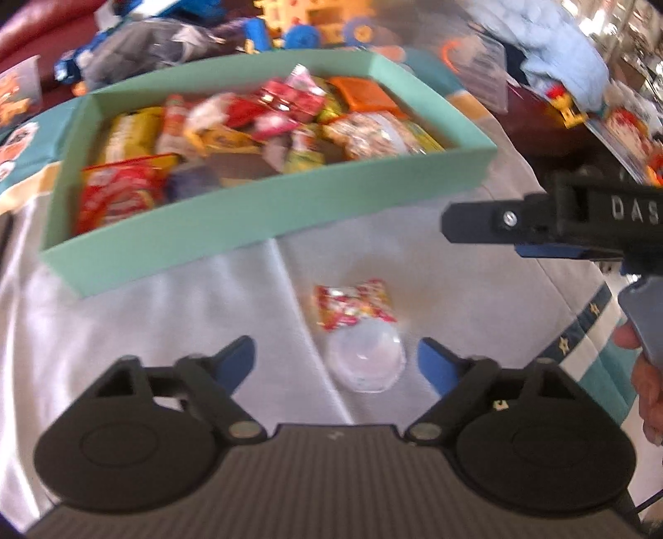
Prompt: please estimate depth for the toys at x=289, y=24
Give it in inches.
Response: 16.7 inches.

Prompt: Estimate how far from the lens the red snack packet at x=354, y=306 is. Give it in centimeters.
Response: 19.1 centimeters.

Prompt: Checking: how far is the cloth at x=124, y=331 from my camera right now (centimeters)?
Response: 16.5 centimeters.

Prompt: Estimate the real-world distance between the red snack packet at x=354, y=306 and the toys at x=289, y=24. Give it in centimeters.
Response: 52.6 centimeters.

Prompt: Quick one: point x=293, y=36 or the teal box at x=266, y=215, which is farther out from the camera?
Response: Point x=293, y=36.

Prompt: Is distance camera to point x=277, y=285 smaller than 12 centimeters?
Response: No.

